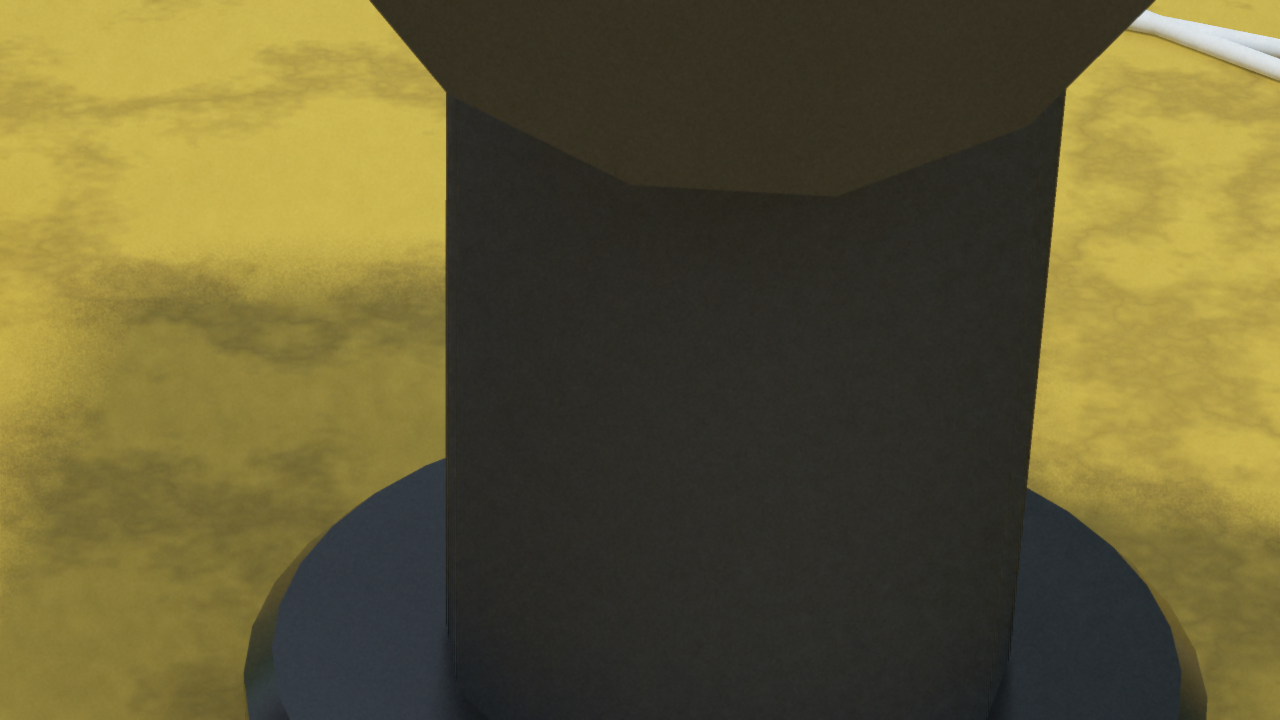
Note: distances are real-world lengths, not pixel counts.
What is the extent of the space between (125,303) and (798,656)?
0.773ft

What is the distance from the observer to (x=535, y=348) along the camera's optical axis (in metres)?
0.41

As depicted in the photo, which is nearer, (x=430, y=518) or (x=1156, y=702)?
(x=1156, y=702)

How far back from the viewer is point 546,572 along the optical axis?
16.81 inches

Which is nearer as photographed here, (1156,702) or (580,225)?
(580,225)

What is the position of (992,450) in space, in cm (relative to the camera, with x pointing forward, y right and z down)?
(42.7, 4.5, 1.2)

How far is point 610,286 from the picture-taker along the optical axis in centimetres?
40.2

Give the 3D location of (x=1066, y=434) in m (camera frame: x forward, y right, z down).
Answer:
(0.590, 0.075, 0.013)

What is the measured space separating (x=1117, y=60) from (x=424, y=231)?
0.566 ft

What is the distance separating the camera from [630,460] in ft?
1.35

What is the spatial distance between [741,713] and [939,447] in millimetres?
43

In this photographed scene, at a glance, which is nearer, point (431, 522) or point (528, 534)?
point (528, 534)

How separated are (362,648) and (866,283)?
0.339ft

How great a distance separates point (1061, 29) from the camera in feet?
1.18

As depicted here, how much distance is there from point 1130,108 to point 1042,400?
13.1 cm

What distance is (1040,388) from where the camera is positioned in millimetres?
604

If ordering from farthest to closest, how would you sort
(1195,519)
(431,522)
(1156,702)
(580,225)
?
(1195,519), (431,522), (1156,702), (580,225)

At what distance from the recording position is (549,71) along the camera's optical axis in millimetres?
368

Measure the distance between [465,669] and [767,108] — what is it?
0.12m

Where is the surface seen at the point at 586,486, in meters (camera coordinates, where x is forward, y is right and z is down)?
(0.418, -0.007, 0.016)

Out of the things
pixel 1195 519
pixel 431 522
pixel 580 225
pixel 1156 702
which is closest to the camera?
pixel 580 225

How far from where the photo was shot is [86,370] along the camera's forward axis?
1.969 ft

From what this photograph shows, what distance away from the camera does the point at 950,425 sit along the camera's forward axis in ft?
1.37
